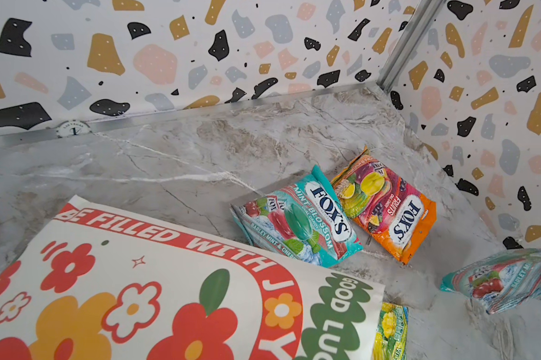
Camera's view: is rightward or leftward the way to push the teal packet at (293, 222) so it ends up touching the orange packet at (383, 203)?

rightward

If the arm adds an item to the right end of the row formed by the teal packet at (293, 222) and the orange packet at (383, 203), which one does it go next to, the teal packet at (293, 222) or the orange packet at (383, 203)?

the orange packet

